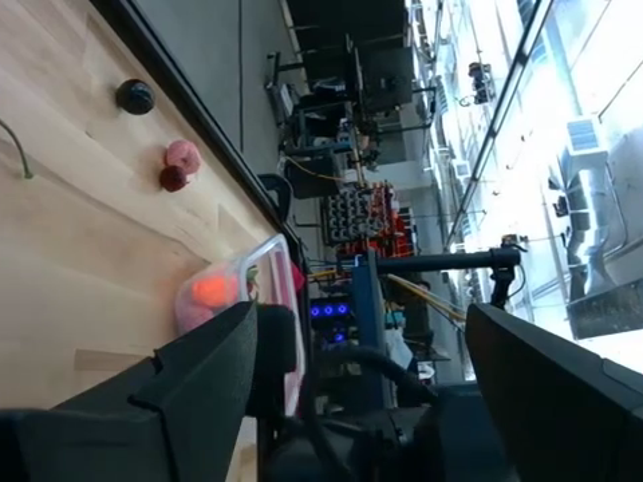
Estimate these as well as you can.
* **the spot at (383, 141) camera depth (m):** 4.84
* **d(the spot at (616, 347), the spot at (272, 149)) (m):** 3.29
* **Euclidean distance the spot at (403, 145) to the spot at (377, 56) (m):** 1.15
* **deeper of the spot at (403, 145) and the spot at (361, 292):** spot at (403, 145)
